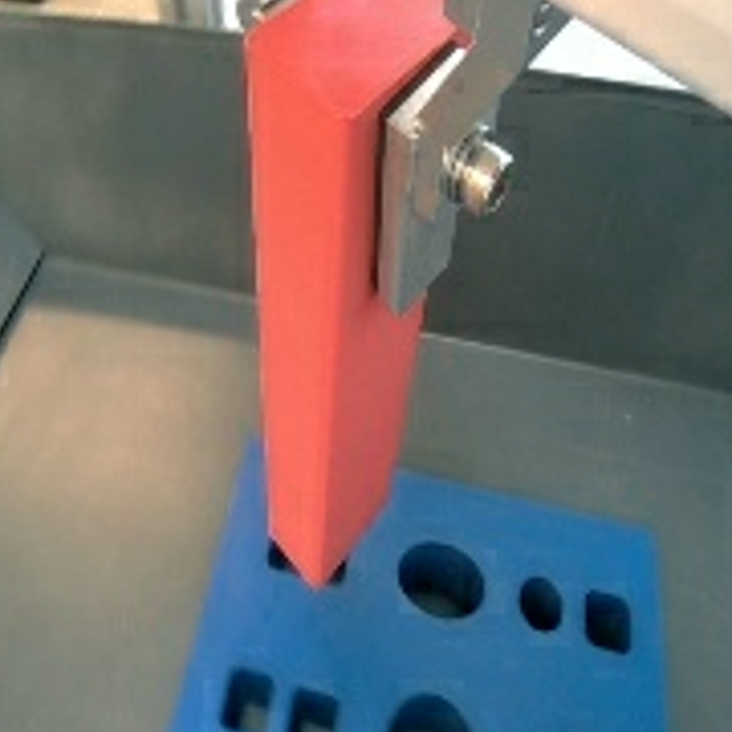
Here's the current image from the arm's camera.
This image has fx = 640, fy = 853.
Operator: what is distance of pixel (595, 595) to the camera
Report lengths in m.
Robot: 0.337 m
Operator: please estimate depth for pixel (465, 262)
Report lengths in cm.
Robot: 44.6 cm
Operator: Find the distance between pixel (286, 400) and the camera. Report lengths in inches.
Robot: 6.3 in
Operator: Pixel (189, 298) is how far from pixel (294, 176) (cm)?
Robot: 38.9 cm
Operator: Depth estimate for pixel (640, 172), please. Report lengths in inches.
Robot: 15.5 in
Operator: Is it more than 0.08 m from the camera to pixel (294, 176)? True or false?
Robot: true
